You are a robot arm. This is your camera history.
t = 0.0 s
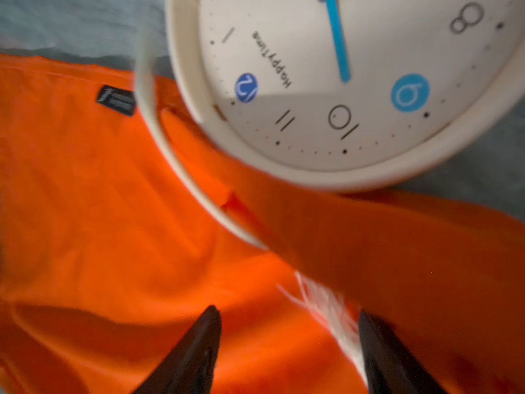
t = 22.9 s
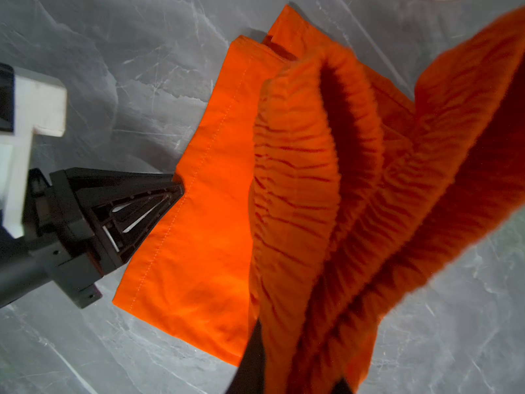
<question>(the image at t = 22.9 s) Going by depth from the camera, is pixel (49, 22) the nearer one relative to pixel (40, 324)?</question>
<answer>Yes.</answer>
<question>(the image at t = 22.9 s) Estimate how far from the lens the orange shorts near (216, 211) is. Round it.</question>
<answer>It's roughly 24 centimetres from the lens.</answer>
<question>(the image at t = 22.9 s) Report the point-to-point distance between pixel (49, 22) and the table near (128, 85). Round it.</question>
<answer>About 8 centimetres.</answer>
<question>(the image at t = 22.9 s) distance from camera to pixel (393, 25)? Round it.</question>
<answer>The depth is 20 centimetres.</answer>
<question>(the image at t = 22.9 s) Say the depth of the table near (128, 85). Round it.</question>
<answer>I'd estimate 23 centimetres.</answer>
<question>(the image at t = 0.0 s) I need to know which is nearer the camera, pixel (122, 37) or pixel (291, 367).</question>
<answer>Pixel (291, 367) is closest.</answer>
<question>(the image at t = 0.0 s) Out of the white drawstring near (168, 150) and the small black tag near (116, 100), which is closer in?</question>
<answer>The white drawstring is closer to the camera.</answer>
